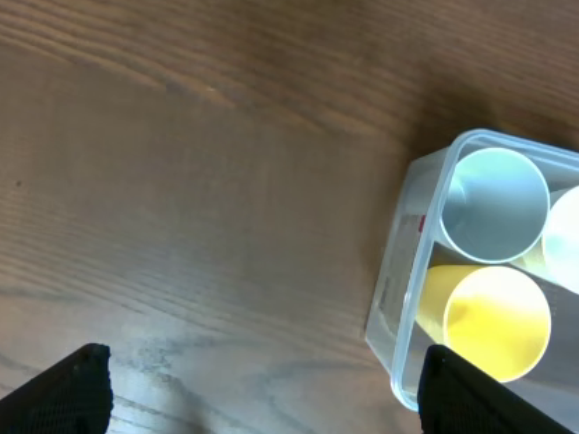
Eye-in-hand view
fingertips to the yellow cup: 28.7 centimetres.
